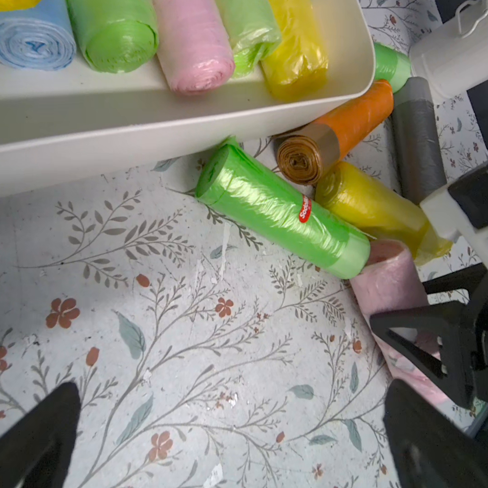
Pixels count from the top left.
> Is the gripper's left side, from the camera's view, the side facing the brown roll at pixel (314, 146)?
No.
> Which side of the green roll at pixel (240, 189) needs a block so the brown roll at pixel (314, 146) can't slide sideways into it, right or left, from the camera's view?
Right.
